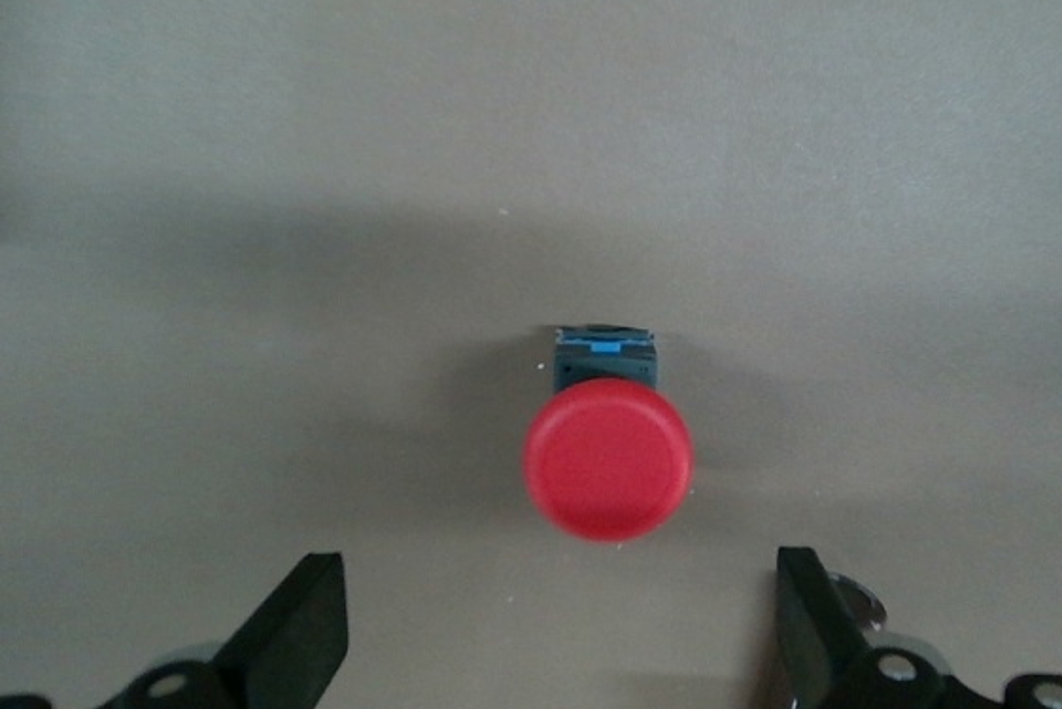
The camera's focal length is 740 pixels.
What's the distance to the red button from the camera position in centimetres? Approx. 16.3 centimetres
Tell me how wide the red button is. [centimetres] Approx. 3.8 centimetres
